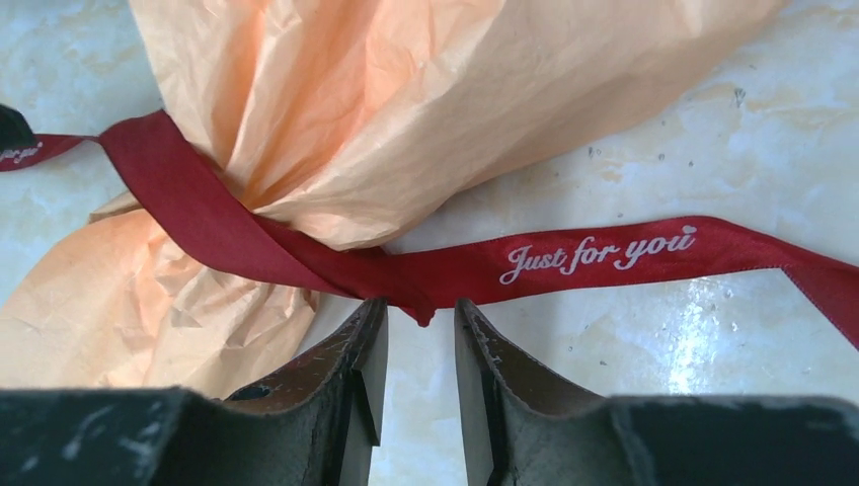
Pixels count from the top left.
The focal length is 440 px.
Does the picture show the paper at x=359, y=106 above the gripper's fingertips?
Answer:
yes
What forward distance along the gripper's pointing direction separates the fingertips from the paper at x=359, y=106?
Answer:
about 6.0 cm
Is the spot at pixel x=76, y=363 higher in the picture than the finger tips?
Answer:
no
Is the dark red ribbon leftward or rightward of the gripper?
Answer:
right
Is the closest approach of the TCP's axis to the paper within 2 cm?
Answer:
no
